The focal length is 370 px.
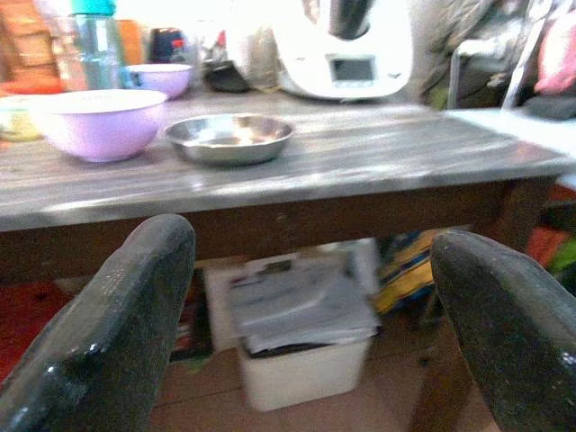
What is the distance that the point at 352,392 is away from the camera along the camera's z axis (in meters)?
0.973

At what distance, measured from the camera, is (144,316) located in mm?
67

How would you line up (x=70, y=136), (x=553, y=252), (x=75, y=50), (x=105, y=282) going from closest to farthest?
(x=105, y=282)
(x=70, y=136)
(x=75, y=50)
(x=553, y=252)

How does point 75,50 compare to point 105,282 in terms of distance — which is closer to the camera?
point 105,282

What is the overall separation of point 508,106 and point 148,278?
3.015ft

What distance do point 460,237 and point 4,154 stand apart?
20.91 inches

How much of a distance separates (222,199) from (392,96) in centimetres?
63.2

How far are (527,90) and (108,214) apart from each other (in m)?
0.853

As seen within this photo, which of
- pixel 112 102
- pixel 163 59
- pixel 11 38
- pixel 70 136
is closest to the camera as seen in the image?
pixel 70 136

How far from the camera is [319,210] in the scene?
39.1 centimetres

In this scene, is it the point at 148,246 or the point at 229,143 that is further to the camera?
the point at 229,143

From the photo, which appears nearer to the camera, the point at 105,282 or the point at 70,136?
the point at 105,282

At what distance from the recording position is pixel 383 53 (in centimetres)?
77.3

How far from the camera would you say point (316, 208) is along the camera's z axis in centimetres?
38.9

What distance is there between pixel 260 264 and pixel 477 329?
0.878 metres

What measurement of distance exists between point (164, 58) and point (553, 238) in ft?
3.566

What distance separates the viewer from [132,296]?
6.4 centimetres

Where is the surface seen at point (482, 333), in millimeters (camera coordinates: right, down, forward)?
(41, 25, 77)

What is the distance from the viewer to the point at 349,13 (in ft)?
2.419

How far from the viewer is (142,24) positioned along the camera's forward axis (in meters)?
0.837

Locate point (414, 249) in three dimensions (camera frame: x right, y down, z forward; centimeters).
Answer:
(31.2, 8.9, 92.0)

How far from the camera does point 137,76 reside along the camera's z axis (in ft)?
2.345

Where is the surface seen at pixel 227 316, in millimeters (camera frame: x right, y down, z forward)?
(-178, 284, 1017)
